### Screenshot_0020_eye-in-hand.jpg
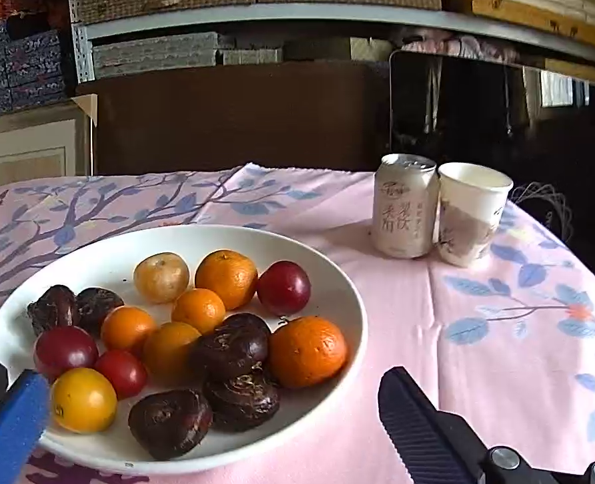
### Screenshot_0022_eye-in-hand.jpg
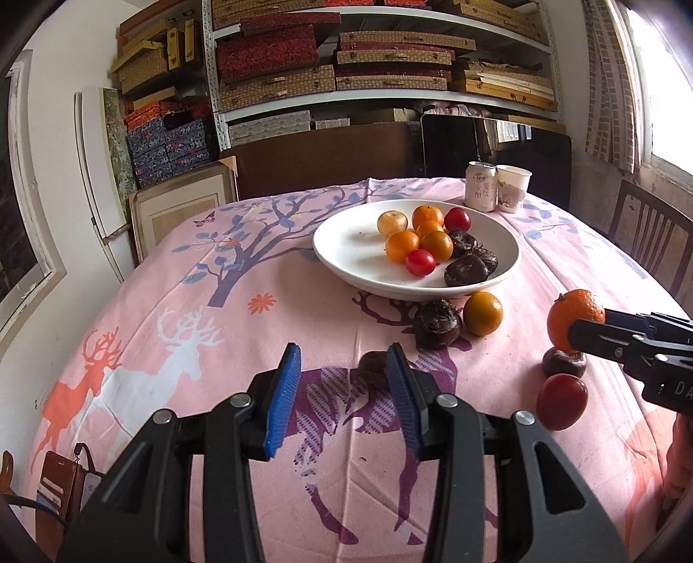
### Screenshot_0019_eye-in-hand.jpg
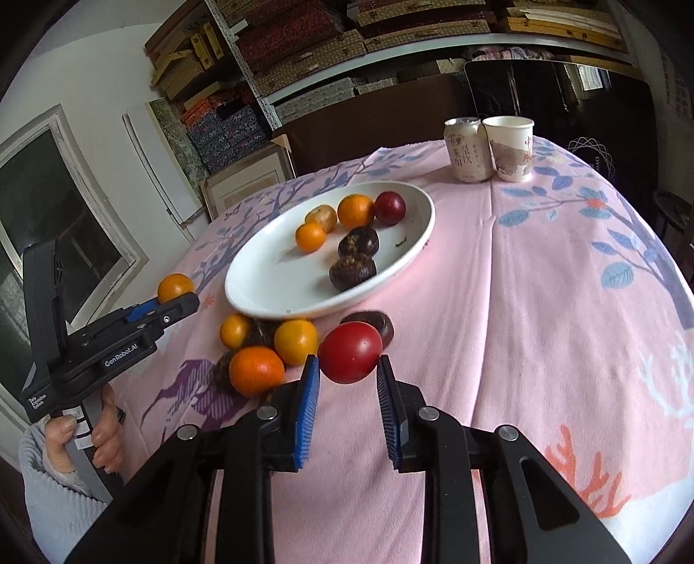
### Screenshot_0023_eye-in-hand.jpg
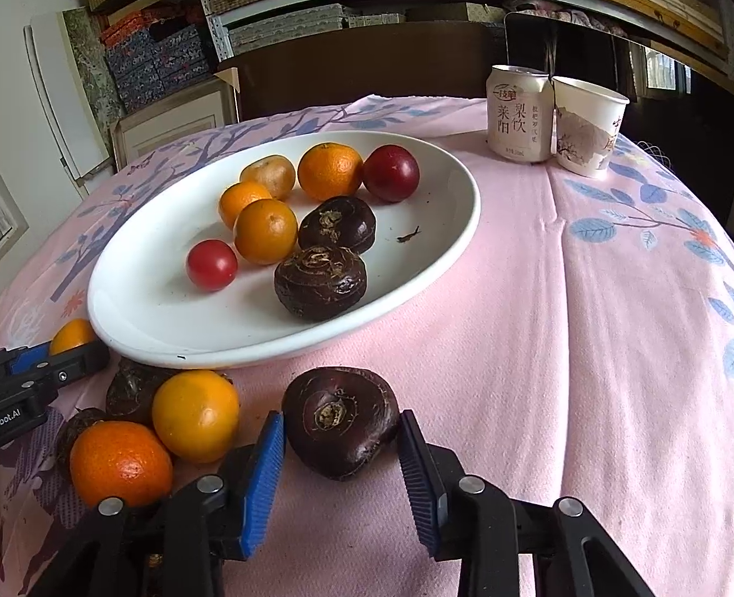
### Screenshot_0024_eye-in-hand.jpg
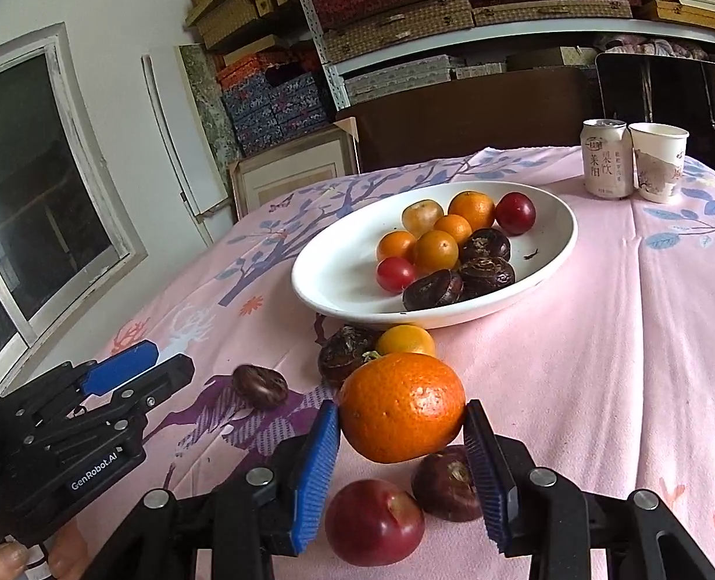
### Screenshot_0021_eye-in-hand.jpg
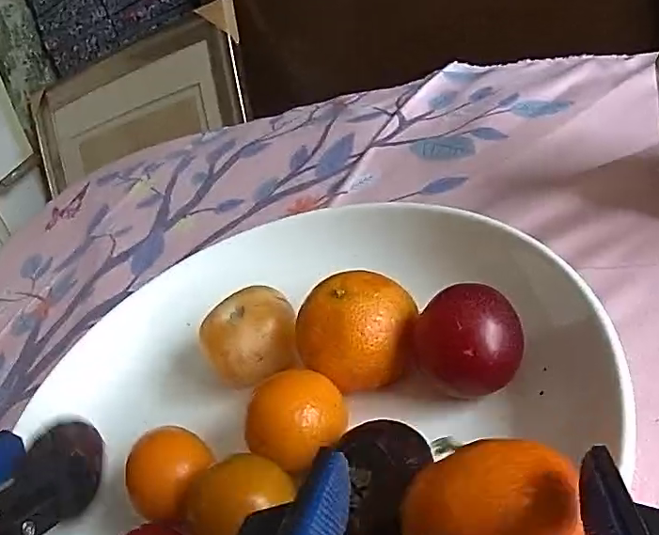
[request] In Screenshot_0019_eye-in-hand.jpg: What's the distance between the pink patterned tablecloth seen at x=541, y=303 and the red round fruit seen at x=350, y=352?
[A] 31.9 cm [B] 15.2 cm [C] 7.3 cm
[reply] [B] 15.2 cm
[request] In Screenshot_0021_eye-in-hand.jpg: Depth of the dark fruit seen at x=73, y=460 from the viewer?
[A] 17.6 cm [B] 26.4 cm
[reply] [A] 17.6 cm
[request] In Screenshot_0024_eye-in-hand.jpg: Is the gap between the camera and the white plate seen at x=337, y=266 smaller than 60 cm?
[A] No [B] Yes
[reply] [B] Yes
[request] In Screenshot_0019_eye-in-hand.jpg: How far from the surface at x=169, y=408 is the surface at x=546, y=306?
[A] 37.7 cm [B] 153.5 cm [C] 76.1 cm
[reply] [A] 37.7 cm
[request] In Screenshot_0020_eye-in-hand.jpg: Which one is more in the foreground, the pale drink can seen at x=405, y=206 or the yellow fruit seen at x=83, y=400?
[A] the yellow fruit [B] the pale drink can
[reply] [A] the yellow fruit
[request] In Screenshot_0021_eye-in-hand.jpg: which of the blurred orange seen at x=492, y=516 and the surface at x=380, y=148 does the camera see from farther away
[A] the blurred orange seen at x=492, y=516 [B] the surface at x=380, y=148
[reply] [B] the surface at x=380, y=148
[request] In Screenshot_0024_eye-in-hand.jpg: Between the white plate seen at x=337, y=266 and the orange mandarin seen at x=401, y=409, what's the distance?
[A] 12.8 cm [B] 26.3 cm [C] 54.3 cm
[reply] [B] 26.3 cm
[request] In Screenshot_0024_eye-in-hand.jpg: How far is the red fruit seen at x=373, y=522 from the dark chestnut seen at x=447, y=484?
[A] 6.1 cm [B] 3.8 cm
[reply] [B] 3.8 cm
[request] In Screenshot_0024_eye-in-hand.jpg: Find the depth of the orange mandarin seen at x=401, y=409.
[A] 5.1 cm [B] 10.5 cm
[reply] [B] 10.5 cm
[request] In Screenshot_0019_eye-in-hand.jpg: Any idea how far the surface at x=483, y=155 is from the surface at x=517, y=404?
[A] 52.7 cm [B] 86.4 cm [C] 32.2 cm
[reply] [C] 32.2 cm
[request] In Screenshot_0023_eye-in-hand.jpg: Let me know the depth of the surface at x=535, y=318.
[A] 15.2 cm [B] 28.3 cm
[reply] [A] 15.2 cm
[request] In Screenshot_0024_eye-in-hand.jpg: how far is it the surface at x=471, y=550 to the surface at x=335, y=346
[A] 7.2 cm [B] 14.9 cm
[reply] [B] 14.9 cm
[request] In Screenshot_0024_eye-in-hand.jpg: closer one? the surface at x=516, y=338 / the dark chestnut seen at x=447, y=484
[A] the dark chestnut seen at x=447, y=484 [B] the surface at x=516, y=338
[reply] [A] the dark chestnut seen at x=447, y=484
